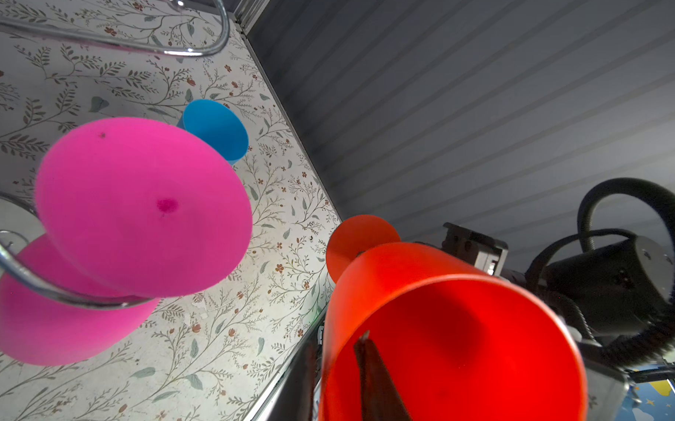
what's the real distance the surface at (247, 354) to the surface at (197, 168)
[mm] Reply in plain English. Measured in 3D, the distance from the surface at (247, 354) to the surface at (197, 168) is 397 millimetres.
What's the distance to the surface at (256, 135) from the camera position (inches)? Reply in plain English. In this image, the depth of the surface at (256, 135) is roughly 23.2 inches.
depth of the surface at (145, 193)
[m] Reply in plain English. In camera coordinates, the surface at (145, 193) has a depth of 0.100 metres.
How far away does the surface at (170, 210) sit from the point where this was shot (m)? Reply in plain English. The surface at (170, 210) has a depth from the camera of 0.106 metres.
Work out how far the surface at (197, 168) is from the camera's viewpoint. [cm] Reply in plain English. In camera coordinates, the surface at (197, 168) has a depth of 12.1 centimetres.
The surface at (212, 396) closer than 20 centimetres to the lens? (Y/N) N.
